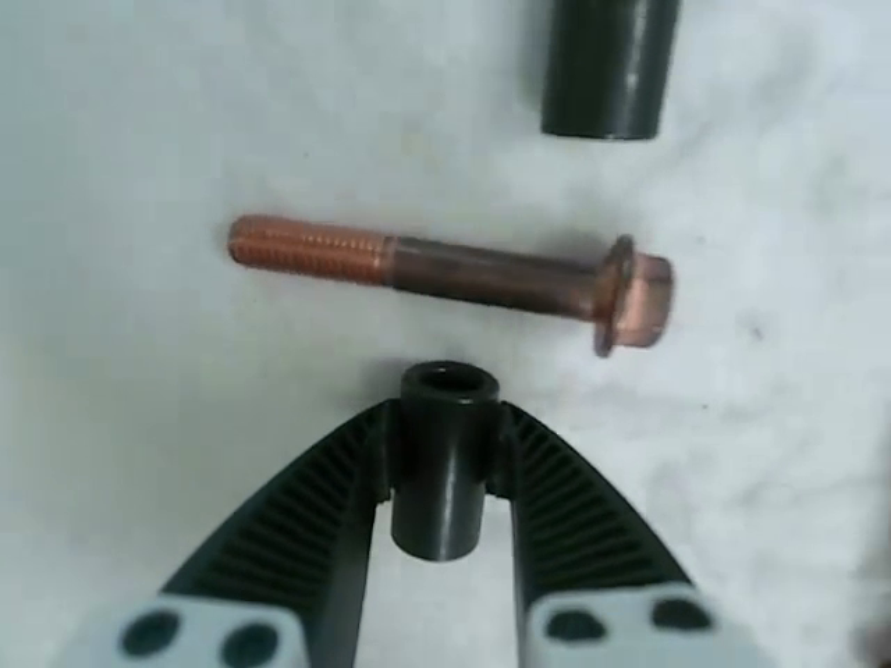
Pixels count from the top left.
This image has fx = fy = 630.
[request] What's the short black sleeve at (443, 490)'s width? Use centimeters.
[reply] Around 1.9 centimeters.
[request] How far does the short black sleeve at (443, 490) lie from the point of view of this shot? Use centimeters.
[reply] Around 12.5 centimeters.
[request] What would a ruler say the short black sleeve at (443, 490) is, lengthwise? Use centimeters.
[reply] Around 4.2 centimeters.
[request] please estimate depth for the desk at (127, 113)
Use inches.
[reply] Around 4.9 inches.
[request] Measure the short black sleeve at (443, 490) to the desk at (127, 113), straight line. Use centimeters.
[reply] Around 9.7 centimeters.
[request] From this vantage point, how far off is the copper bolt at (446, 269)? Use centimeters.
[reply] Around 12.4 centimeters.
